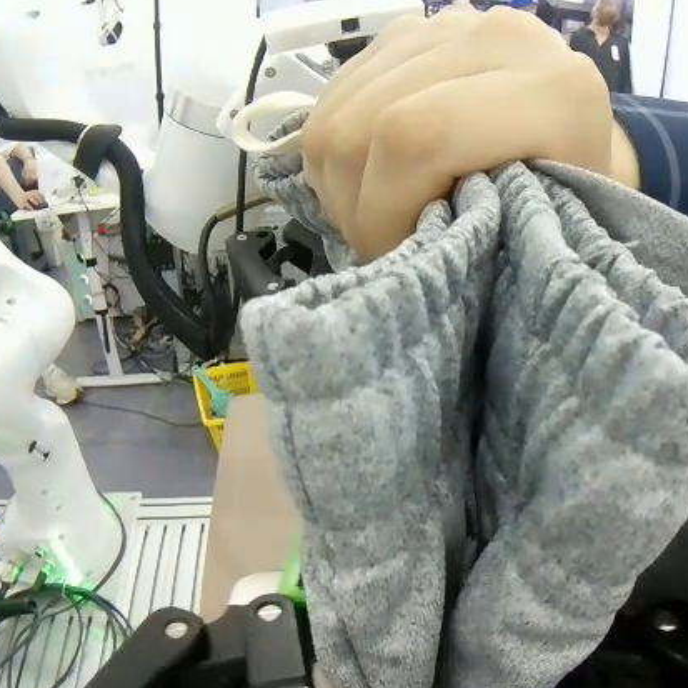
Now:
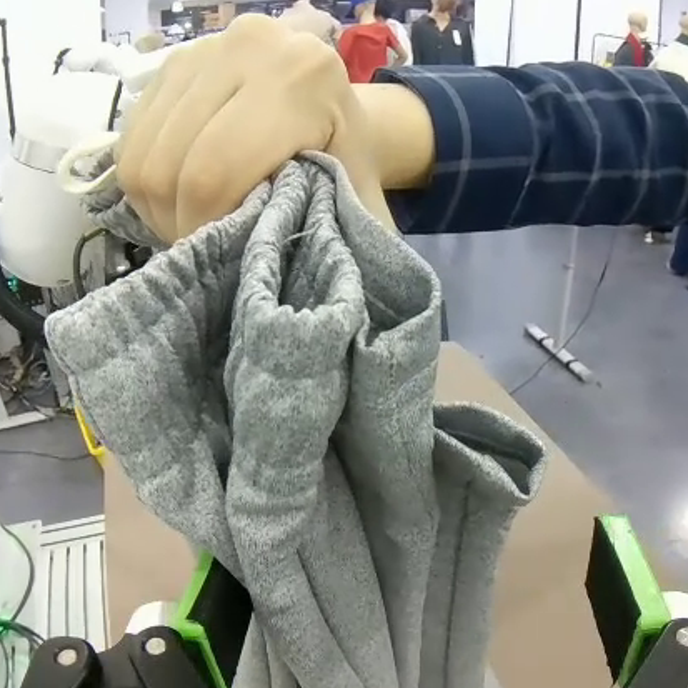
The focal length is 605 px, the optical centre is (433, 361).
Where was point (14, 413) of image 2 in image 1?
[129, 372]
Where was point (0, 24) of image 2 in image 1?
out of view
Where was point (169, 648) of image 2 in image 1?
on the gripper
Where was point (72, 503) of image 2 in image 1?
[178, 476]
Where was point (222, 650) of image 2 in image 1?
on the gripper
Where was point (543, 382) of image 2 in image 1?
hidden
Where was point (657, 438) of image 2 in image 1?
out of view
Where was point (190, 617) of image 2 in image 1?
on the gripper
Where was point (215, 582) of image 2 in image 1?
on the gripper
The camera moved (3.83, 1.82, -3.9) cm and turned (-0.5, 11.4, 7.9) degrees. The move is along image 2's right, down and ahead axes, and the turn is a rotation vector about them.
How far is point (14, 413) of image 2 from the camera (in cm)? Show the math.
Same point in image 1: (129, 372)
Lens distortion: too large to triangulate
Depth by eye: about 207.7 cm
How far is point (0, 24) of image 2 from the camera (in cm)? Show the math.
Same point in image 1: out of view, so can't triangulate
Depth by eye: about 162.0 cm
